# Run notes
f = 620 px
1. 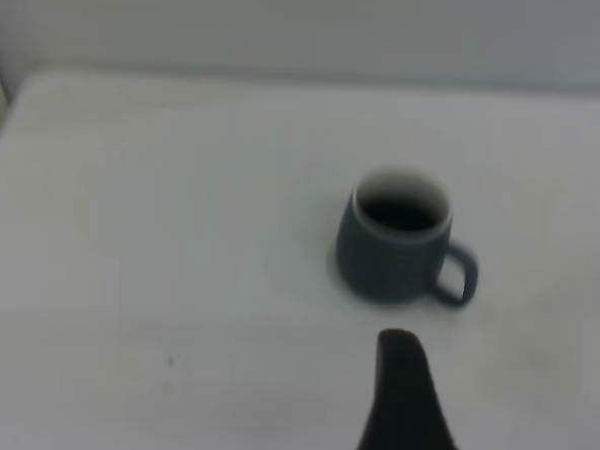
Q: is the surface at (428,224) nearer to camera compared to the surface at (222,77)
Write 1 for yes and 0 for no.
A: 1
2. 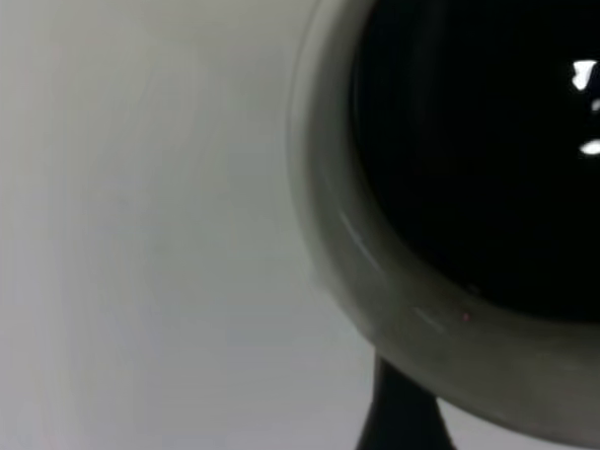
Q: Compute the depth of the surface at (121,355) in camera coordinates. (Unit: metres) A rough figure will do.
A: about 0.27 m
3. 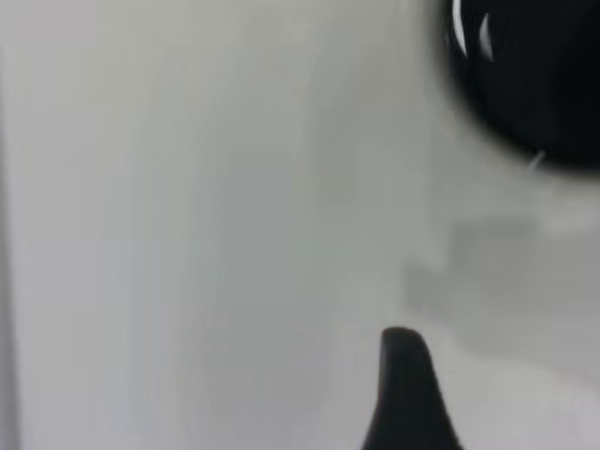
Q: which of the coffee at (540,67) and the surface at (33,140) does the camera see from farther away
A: the surface at (33,140)
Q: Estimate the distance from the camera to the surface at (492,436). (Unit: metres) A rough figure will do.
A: about 0.27 m
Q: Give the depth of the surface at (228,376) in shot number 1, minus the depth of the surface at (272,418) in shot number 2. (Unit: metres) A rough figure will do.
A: 0.23 m
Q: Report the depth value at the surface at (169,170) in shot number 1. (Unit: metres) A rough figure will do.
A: about 0.64 m
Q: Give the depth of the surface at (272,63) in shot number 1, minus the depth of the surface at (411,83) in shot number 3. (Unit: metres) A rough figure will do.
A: 0.49 m
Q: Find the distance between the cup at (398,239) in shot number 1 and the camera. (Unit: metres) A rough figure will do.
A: about 0.47 m
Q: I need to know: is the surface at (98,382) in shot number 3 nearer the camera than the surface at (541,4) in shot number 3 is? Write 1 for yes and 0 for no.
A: 0
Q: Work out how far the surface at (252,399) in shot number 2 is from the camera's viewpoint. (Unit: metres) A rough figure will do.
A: about 0.25 m
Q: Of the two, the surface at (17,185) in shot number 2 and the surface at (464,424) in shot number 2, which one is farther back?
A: the surface at (17,185) in shot number 2
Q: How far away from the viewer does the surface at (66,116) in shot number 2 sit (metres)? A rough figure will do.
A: about 0.23 m
